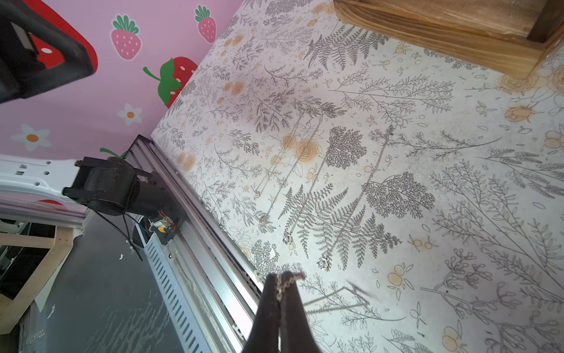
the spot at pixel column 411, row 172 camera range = 23.7 cm
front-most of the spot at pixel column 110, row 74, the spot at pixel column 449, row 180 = the spot at pixel column 449, row 180
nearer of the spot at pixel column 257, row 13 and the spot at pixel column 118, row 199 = the spot at pixel column 118, row 199
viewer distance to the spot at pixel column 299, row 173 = 31.1 cm
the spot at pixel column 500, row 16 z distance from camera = 25.8 cm
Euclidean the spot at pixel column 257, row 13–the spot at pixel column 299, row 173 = 49.9 cm
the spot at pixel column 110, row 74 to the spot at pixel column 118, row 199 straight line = 40.2 cm
